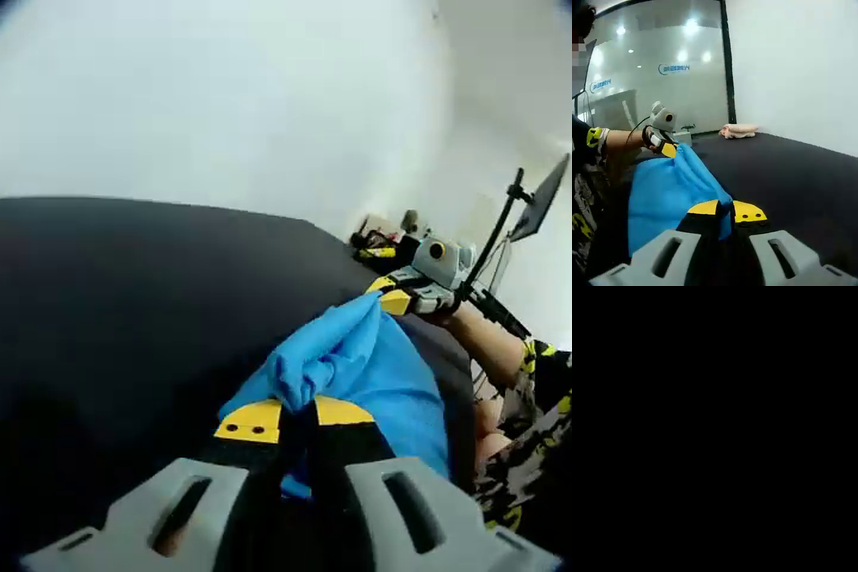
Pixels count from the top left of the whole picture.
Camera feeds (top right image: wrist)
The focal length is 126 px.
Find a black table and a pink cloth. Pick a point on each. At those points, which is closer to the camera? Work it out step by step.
Black table: pixel (823, 184), depth ≈ 18.8 cm
Pink cloth: pixel (739, 130), depth ≈ 63.3 cm
Compare the depths: 18.8 < 63.3
Answer: black table
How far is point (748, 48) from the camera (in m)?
0.654
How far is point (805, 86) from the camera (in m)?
0.402
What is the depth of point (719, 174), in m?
0.294
